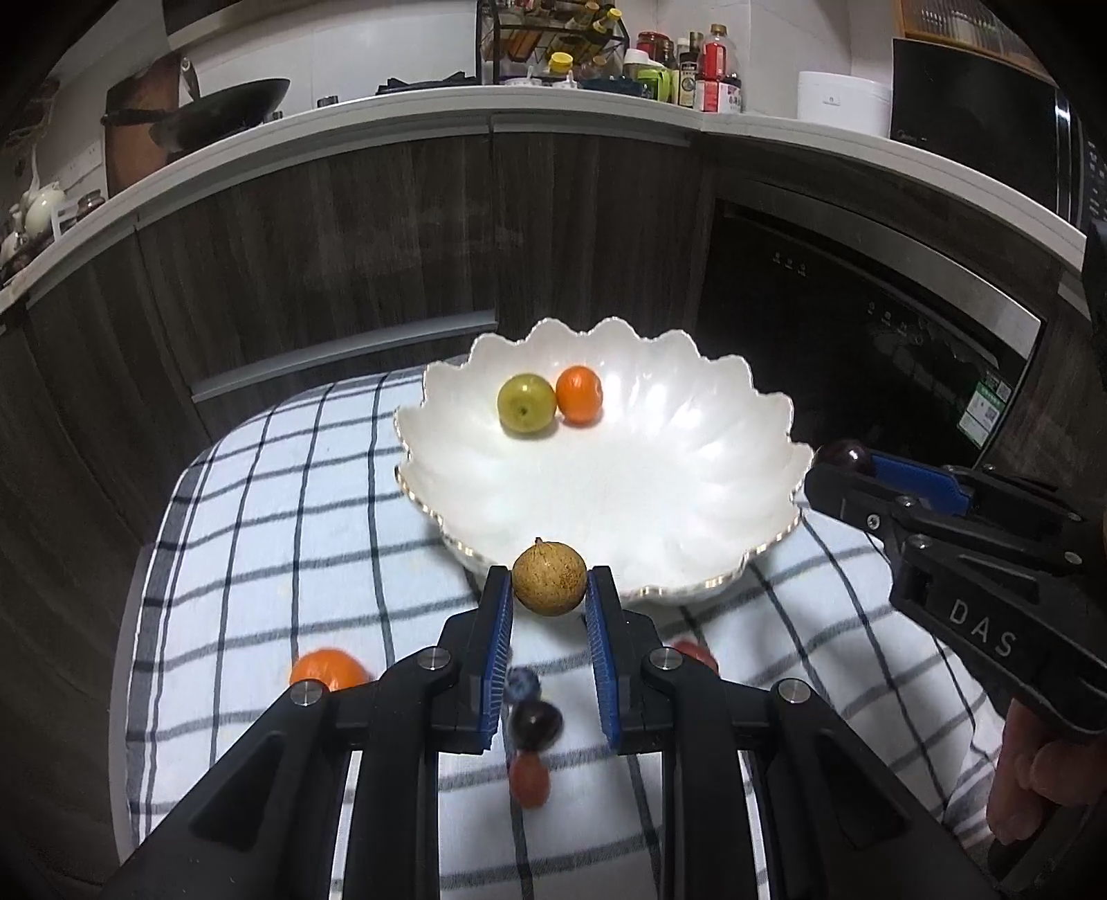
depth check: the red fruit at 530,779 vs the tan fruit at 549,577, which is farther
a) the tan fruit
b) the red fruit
b) the red fruit
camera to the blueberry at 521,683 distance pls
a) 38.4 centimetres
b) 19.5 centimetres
b) 19.5 centimetres
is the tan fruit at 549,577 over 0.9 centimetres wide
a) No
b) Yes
b) Yes
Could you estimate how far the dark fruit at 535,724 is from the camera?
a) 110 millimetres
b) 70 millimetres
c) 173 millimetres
c) 173 millimetres
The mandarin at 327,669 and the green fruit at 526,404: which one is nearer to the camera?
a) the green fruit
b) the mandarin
b) the mandarin
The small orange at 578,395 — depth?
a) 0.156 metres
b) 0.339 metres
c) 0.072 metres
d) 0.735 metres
b) 0.339 metres
